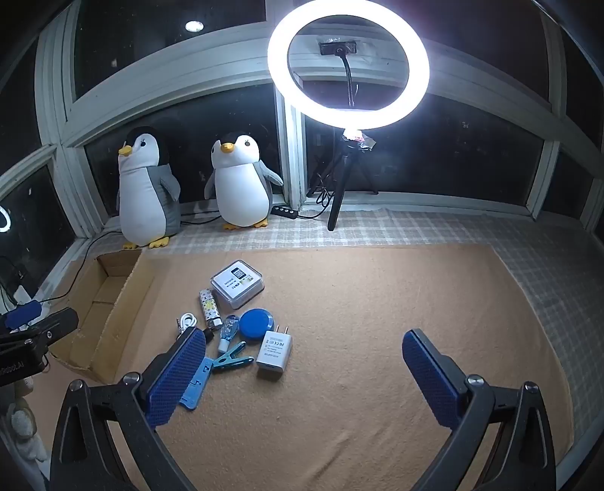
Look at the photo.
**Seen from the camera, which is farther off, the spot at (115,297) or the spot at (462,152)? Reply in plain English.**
The spot at (462,152), I'd say.

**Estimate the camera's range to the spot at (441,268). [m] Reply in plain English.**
Approximately 0.398m.

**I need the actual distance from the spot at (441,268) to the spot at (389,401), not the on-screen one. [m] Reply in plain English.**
Estimated: 0.281m.

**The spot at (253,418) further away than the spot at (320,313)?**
No

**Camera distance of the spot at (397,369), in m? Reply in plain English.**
I'd estimate 0.266m.

